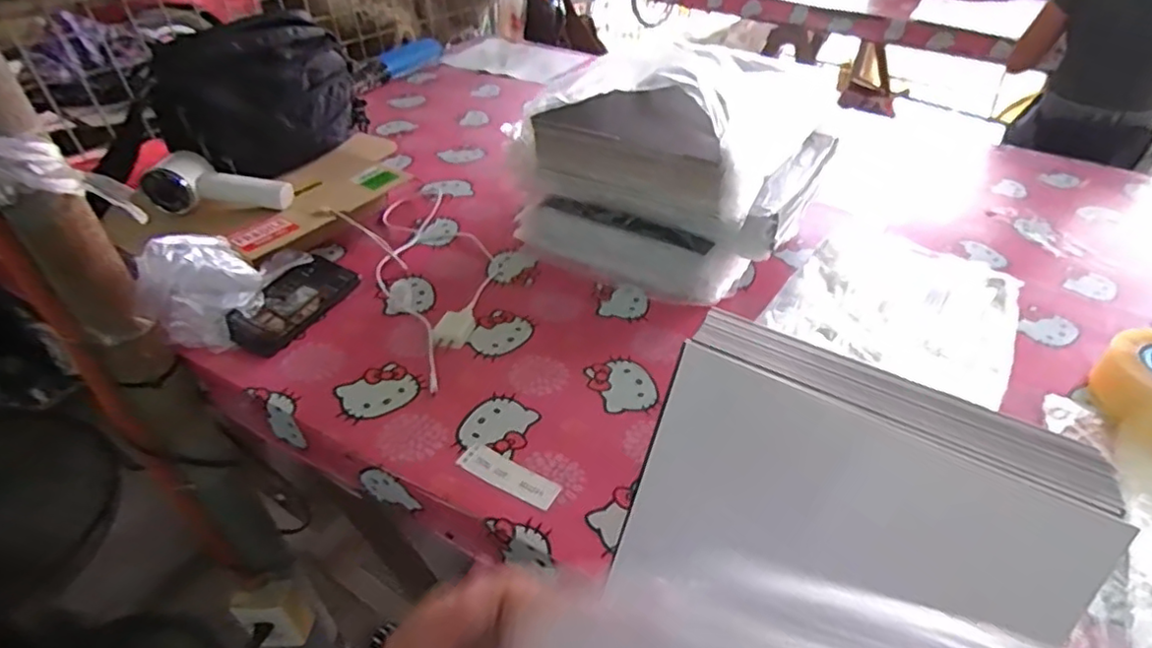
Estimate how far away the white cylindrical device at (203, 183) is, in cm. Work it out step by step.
Opposite edges: (153, 167), (285, 209)
Physical size ≈ 17.7 cm
Size in the image = √((285 - 153)² + (209 - 167)²) = 139 px
Focal length ≈ 610 px
Distance from the camera = focal length · physical size / size in the image = 610 · 17.7 / 139 = 77.7 cm
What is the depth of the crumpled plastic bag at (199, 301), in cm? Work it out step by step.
Opposite edges: (136, 286), (263, 286)
Physical size ≈ 14.0 cm
Size in the image = 263 - 136 = 127 px
Distance from the camera = focal length · physical size / size in the image = 610 · 14.0 / 127 = 67.2 cm
